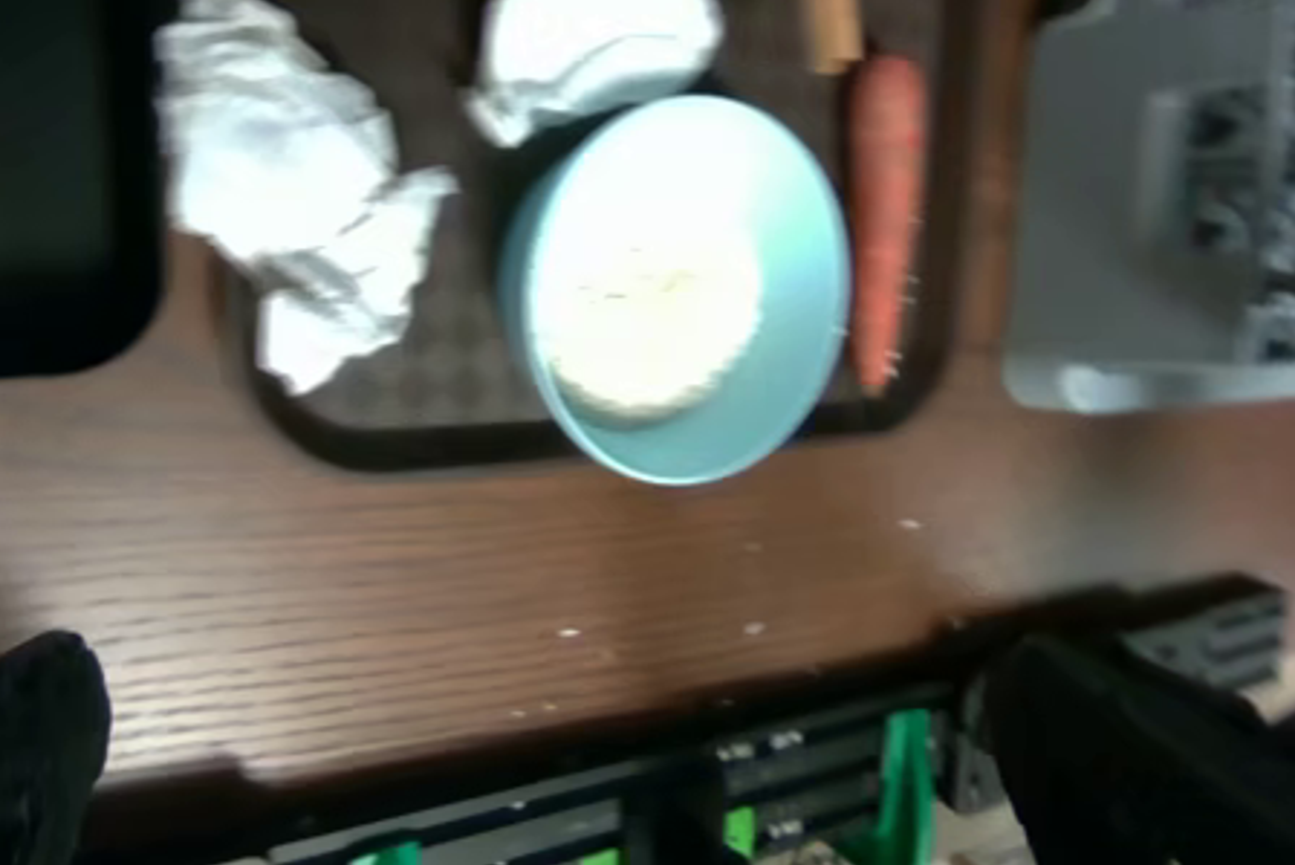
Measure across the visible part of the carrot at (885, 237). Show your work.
Real size ≈ 12.7 cm
Endpoints: (885, 56), (885, 383)
Size in the image = 383 - 56 = 327 px
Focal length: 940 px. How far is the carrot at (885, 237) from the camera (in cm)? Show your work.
Distance from the camera = focal length * real size / size in the image = 940 * 12.7 / 327 = 36.5 cm
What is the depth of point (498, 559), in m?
0.326
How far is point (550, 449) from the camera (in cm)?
32.1
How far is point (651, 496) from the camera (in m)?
0.353
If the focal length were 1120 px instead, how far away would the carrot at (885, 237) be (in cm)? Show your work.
Distance from the camera = focal length * real size / size in the image = 1120 * 12.7 / 327 = 43.5 cm
